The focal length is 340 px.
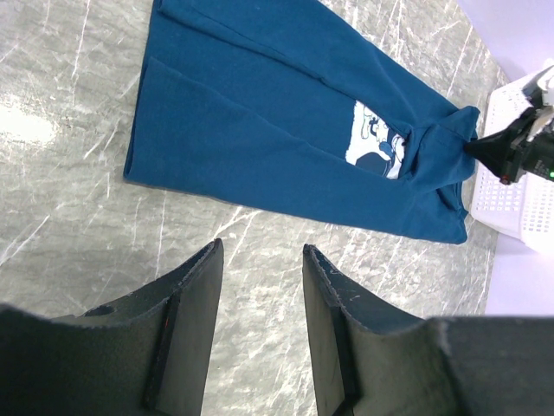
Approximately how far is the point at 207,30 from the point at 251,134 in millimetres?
101

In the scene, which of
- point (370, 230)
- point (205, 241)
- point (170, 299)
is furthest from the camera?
point (370, 230)

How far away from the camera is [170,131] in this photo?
28.9 centimetres

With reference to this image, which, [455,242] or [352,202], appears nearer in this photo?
[352,202]

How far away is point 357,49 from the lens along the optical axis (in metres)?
0.42

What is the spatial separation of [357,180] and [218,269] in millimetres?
335

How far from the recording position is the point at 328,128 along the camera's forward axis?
16.31 inches

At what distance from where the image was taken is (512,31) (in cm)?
64.5

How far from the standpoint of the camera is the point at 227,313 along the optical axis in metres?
0.35

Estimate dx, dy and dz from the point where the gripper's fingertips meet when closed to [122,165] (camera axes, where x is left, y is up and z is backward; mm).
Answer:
(118, 53, -124)

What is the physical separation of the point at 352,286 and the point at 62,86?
10.03 inches

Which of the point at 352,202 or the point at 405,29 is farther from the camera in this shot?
the point at 405,29

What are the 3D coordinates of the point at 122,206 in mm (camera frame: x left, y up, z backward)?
(125, 3, -275)

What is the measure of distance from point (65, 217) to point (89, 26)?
143mm

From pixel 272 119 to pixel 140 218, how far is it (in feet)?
0.56

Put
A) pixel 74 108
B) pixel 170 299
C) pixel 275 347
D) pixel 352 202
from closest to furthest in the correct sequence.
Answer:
1. pixel 170 299
2. pixel 74 108
3. pixel 275 347
4. pixel 352 202

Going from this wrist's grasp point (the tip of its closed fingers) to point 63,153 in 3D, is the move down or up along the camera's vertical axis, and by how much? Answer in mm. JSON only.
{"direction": "up", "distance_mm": 59}

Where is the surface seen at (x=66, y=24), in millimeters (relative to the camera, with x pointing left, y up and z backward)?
(151, 133, -241)

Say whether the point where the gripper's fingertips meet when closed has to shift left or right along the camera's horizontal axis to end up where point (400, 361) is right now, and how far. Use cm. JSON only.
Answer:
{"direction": "right", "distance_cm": 2.2}

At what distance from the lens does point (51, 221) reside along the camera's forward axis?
0.805ft

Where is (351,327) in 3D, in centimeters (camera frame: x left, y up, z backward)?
(-1.4, -2.2, -6.5)

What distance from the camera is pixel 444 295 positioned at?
65.7 centimetres

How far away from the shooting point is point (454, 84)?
2.015 feet

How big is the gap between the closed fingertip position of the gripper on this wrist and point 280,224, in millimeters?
232

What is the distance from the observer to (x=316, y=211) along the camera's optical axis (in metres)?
0.41

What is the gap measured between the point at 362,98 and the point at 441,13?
0.910 ft

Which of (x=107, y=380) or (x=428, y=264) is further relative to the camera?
(x=428, y=264)
